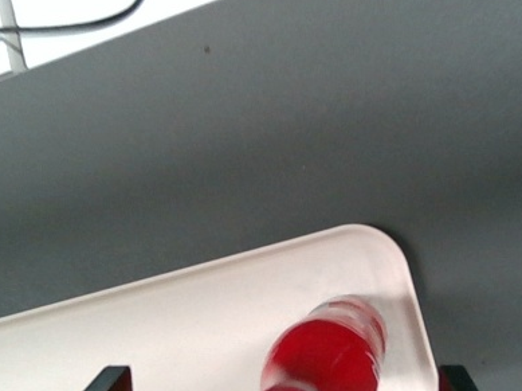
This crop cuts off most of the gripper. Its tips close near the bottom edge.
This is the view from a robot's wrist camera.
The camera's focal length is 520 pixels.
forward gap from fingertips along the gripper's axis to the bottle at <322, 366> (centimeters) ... 4
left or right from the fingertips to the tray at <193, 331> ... left
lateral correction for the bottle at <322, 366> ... right
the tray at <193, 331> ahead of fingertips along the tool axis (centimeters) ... 18
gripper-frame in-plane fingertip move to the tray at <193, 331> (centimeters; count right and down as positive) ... -7, 6
